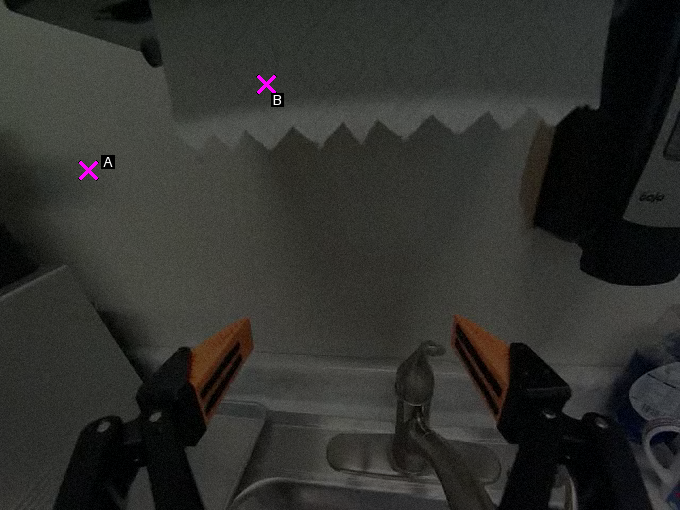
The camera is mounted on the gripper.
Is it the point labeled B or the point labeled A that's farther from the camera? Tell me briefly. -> The farther one is the point labeled A.
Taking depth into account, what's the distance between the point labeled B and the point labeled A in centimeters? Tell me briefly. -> Around 40.5 centimeters.
